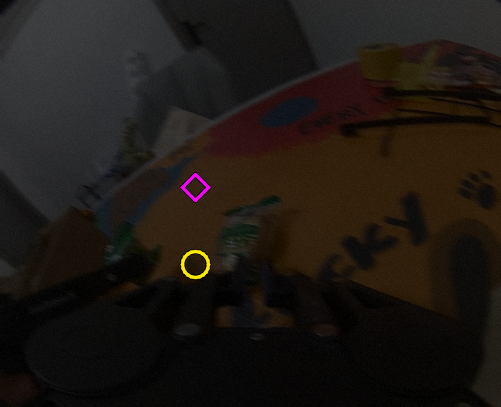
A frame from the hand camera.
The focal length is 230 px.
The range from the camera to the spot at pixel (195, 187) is 12 in.
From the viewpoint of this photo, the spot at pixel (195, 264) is 9 in away.
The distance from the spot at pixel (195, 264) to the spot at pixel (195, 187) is 5 in.
